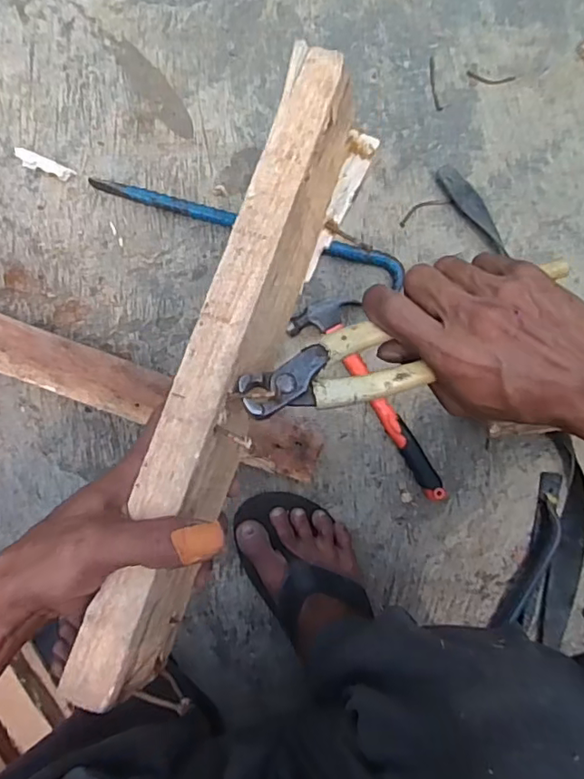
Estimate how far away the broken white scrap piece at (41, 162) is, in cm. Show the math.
Endpoints: (14, 151), (76, 175)
Actual size ~ 7.3 cm
Apparent size = sqrt((76 - 14)**2 + (175 - 151)**2) = 66 px
Focal length ~ 560 px
Depth = focal length * actual size / apparent size = 560 * 7.3 / 66 = 61.9 cm
